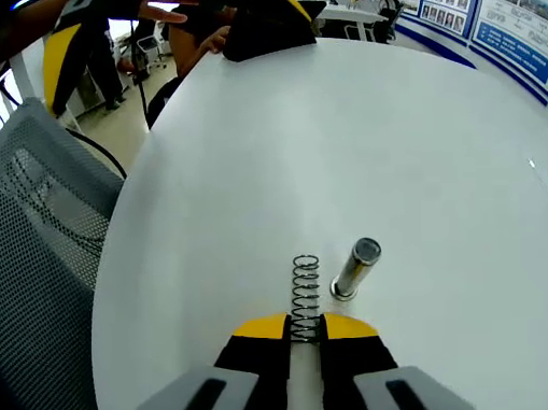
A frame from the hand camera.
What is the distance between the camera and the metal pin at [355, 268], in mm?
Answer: The depth is 87 mm.
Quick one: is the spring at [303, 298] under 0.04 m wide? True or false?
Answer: True.
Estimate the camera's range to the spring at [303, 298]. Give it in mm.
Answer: Somewhere near 129 mm.
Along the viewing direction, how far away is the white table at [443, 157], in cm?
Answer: 21.2 cm.
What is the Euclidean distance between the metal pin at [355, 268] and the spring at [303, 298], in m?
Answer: roughly 0.056 m
